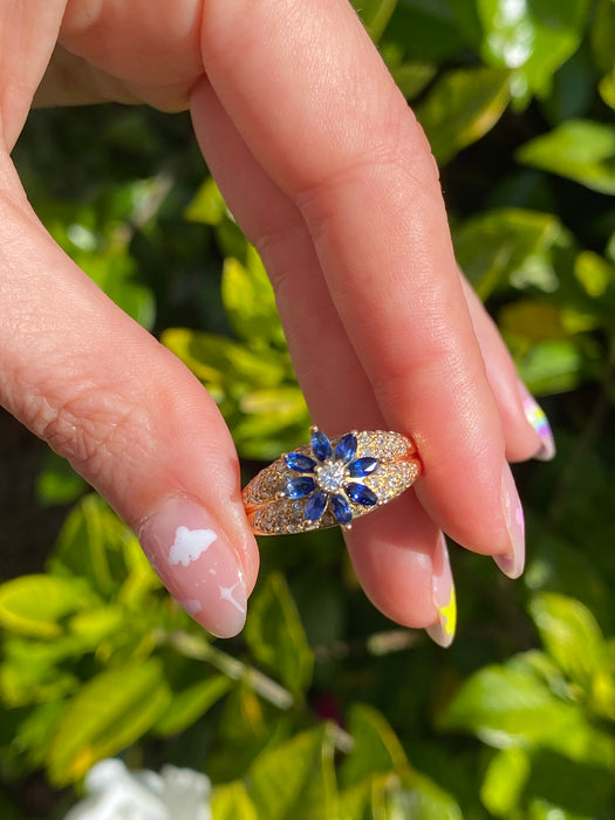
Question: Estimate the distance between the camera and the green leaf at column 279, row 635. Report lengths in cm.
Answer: 34.2 cm

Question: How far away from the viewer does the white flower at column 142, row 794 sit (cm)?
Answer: 31.9 cm

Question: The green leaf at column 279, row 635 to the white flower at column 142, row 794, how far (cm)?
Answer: 5.3 cm

